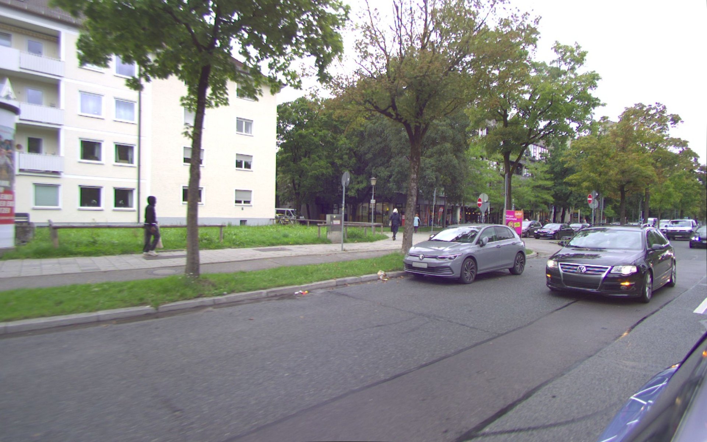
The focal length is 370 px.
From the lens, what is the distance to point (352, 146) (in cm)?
3595

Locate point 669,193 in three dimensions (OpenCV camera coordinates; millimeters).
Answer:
(33256, -2275, 37887)

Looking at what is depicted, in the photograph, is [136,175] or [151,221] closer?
[151,221]

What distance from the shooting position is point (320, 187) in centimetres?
3764

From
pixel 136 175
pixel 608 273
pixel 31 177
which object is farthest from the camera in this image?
pixel 136 175

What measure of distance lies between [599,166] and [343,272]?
22.3 metres

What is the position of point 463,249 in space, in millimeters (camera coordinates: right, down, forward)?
(2810, 768, 8976)

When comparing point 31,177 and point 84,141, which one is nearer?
point 31,177

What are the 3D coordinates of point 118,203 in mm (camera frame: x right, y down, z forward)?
(-18447, -1012, 29299)

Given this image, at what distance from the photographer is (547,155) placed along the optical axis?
5834 centimetres

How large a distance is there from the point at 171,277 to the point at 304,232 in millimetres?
11885

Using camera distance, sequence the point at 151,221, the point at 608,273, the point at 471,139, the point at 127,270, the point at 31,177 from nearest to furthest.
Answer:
the point at 608,273
the point at 127,270
the point at 151,221
the point at 471,139
the point at 31,177

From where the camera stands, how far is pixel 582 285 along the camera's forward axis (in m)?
7.03

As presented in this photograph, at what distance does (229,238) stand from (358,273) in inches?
281

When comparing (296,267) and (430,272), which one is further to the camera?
(296,267)

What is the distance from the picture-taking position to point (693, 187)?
4013 centimetres

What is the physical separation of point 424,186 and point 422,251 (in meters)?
21.3

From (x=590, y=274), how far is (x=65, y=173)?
27818 mm

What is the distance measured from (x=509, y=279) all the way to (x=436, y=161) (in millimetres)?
20596

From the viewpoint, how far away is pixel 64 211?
23.0 m

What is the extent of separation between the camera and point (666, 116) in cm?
3093

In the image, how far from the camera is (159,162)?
26.5 meters

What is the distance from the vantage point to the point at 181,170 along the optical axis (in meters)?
27.6
